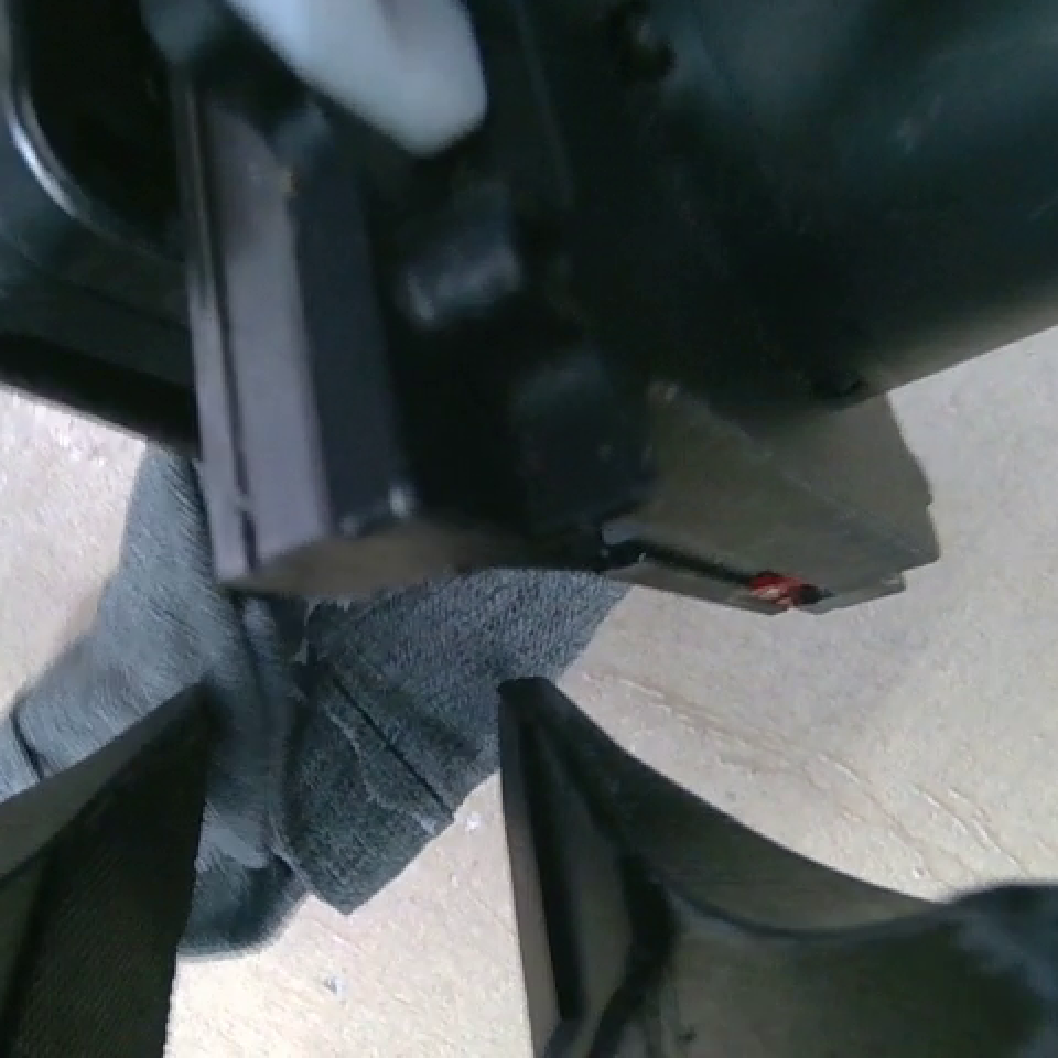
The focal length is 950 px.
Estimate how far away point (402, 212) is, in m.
0.040
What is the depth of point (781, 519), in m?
0.067
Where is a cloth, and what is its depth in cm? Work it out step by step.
Position in the image: (349, 684)
Edge pixels: (101, 602), (459, 801)
Apparent span = sqrt((459 - 101)^2 + (801 - 602)^2) = 410 px
True span ≈ 6.8 cm
Distance = focal length * true span / apparent span = 950 * 6.8 / 410 = 15.8 cm
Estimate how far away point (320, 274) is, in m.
0.038
